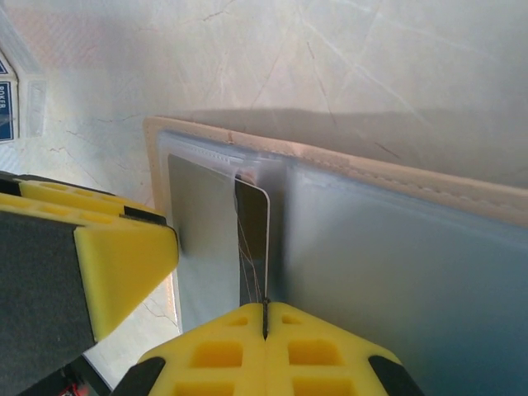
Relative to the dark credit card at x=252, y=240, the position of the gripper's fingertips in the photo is lower.
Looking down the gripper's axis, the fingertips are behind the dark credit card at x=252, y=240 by 0.9 in.
